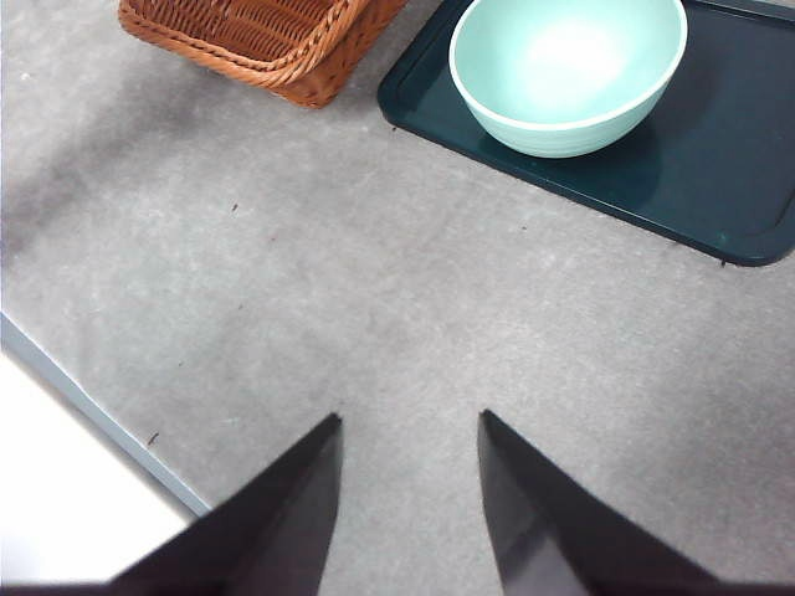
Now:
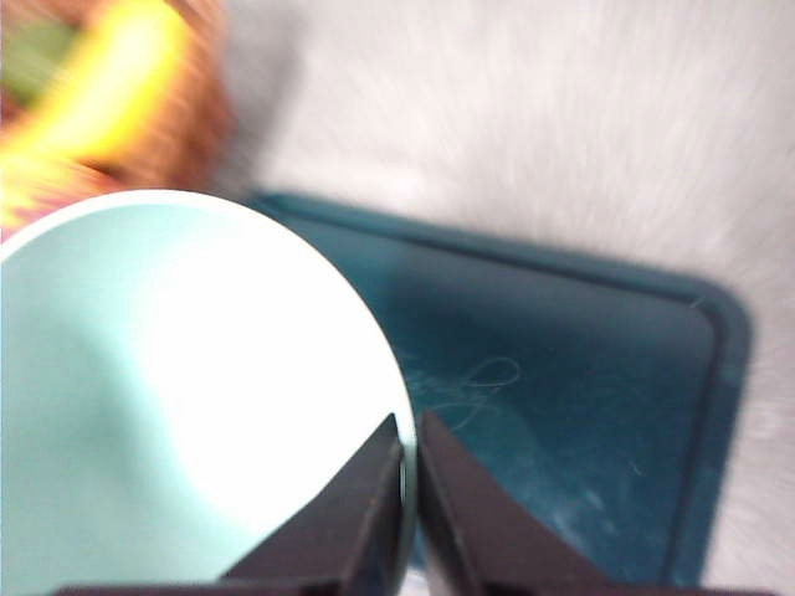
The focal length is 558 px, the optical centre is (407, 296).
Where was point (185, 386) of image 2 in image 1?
out of view
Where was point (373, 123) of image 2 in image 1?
out of view
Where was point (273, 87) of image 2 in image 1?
out of view
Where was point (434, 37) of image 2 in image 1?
out of view
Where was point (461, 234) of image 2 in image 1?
out of view
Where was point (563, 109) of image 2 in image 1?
out of view
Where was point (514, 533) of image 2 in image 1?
on the gripper
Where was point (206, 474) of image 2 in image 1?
out of view
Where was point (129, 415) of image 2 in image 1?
out of view
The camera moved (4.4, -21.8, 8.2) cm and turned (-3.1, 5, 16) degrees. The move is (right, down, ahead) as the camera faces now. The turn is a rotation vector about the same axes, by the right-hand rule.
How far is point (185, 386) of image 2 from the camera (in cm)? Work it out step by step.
Same point in image 1: out of view, so can't triangulate
Depth by eye ≈ 17.2 cm
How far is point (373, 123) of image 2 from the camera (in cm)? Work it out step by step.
Same point in image 1: out of view, so can't triangulate
Depth by eye ≈ 31.0 cm
